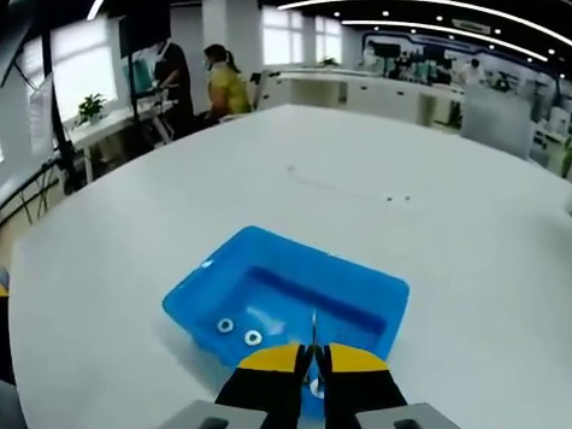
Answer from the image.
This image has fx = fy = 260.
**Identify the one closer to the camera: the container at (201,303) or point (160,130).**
the container at (201,303)

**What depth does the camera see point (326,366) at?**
~7.7 cm

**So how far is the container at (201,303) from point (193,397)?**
~8.9 cm

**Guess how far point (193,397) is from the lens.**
~16.0 cm

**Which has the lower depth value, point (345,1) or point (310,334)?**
point (310,334)

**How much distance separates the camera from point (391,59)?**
~403.2 cm

